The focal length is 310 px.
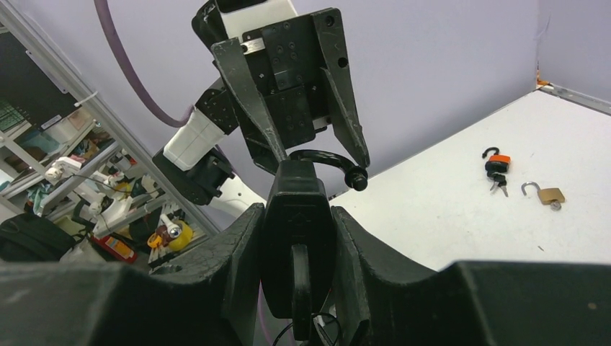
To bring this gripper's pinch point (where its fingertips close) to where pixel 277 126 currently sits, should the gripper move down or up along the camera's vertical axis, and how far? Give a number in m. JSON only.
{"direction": "up", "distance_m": 0.057}

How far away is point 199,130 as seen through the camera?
1.453 feet

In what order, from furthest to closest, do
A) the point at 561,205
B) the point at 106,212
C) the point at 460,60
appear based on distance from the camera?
1. the point at 106,212
2. the point at 460,60
3. the point at 561,205

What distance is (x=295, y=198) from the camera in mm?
115

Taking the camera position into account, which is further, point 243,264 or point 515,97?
point 515,97

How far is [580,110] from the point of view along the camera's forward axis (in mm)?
751

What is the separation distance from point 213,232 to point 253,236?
831 mm

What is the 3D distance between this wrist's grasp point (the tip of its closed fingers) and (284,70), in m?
0.140

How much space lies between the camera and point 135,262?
2.483 metres

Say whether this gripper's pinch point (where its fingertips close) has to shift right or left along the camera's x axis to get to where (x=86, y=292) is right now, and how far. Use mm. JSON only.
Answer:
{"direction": "left", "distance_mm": 19}

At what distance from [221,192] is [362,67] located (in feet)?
1.501

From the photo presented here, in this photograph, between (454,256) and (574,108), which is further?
(574,108)

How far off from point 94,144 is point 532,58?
10.403 feet

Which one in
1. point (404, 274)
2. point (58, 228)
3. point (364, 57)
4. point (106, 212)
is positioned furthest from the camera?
point (58, 228)

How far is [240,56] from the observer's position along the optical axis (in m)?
0.224

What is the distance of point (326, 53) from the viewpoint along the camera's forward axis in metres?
0.231

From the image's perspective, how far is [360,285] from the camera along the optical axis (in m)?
0.076

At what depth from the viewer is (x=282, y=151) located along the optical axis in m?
0.210

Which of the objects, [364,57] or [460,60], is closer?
[364,57]

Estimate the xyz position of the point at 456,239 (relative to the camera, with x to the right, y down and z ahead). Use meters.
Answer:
(0.319, 0.140, 0.649)

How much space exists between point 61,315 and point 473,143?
3.048 feet

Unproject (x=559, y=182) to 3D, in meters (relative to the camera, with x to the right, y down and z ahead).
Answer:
(0.531, 0.020, 0.641)

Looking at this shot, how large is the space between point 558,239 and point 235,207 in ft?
1.945

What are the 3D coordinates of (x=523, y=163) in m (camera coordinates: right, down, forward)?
(0.506, -0.021, 0.713)

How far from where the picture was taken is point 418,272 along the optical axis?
71mm

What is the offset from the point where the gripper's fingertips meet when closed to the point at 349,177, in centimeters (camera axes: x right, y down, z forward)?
(3.4, -1.5, 6.7)

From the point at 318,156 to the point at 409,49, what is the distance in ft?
2.193
